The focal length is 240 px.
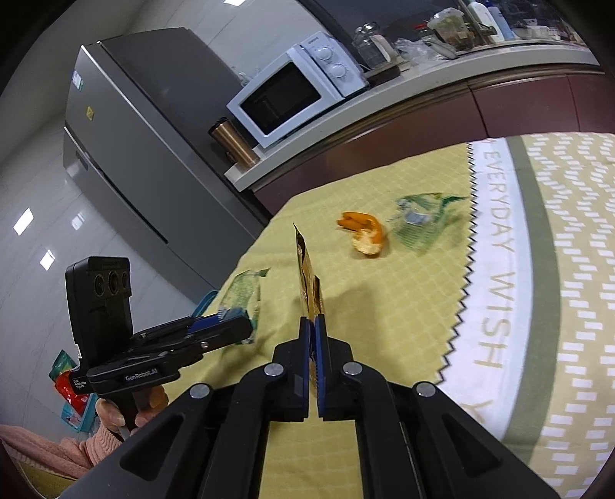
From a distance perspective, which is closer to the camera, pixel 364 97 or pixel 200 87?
pixel 364 97

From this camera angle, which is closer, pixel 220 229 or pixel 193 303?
pixel 220 229

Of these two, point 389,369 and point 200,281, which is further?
point 200,281

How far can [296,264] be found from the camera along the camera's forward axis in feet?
0.965

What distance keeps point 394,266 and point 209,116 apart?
89.8cm

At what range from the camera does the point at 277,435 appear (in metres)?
0.147

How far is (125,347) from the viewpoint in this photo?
14.7cm

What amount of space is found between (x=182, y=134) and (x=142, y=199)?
0.369 meters

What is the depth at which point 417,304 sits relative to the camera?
0.157m

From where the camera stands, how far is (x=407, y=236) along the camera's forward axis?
207 millimetres

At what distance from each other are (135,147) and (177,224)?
0.370m

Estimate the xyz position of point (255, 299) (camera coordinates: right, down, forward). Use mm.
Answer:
(-70, 45, 299)

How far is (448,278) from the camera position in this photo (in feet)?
0.503

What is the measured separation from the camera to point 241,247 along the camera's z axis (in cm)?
84.3

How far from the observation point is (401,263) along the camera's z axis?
193 mm

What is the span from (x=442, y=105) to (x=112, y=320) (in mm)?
677

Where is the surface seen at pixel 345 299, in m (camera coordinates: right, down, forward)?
(0.032, 0.030, 0.206)

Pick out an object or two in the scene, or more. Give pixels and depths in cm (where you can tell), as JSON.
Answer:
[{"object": "yellow tablecloth", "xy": [404, 307], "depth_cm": 16.3}, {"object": "gold wrapper", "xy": [308, 273]}, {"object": "orange peel", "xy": [363, 232], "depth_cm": 22.9}]
